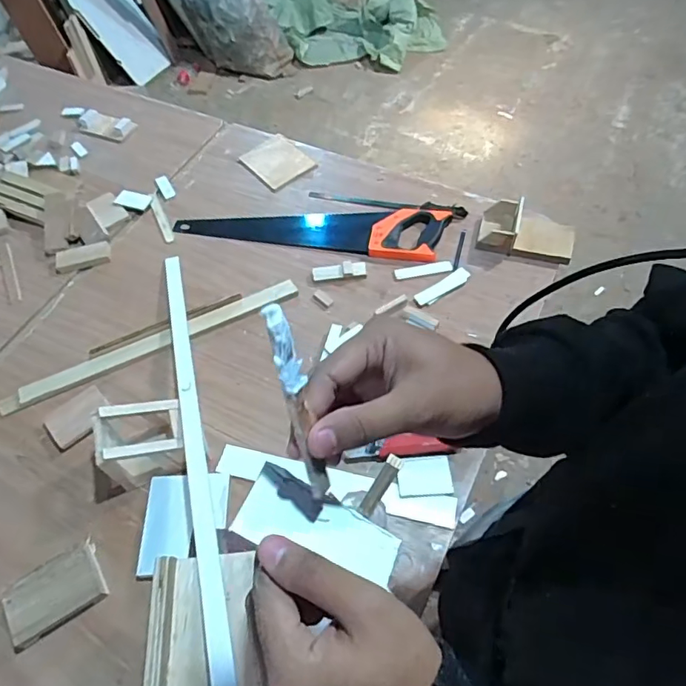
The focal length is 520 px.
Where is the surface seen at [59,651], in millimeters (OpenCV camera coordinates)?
(-348, 379, 643)

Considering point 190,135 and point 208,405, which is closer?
point 208,405

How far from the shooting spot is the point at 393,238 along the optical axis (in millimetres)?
968

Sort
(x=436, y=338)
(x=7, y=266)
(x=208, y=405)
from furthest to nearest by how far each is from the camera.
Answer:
1. (x=7, y=266)
2. (x=208, y=405)
3. (x=436, y=338)

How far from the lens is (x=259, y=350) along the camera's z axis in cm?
87.2

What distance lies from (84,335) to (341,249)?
18.98 inches

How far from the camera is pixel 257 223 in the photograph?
1.03 m

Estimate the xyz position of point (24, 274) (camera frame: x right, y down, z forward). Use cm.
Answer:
(-60.3, -13.0, 99.0)

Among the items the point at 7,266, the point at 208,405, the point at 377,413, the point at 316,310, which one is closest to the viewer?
the point at 377,413

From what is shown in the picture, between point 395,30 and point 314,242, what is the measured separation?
203.6cm

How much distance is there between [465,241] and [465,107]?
1712 mm

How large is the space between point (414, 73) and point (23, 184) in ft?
6.64

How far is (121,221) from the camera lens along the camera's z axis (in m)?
1.05

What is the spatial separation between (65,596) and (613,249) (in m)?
1.99

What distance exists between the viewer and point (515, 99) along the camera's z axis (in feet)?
8.05

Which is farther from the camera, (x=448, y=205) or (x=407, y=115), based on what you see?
(x=407, y=115)

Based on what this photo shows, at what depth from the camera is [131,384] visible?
0.84m

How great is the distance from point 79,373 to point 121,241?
301 millimetres

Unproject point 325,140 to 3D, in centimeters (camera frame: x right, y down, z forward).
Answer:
(-8.4, -97.3, 251.3)

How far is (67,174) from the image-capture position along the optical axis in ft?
3.75

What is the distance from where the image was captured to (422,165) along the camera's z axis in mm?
2170

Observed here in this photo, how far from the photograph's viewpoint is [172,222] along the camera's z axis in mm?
1046

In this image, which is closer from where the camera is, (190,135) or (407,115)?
(190,135)
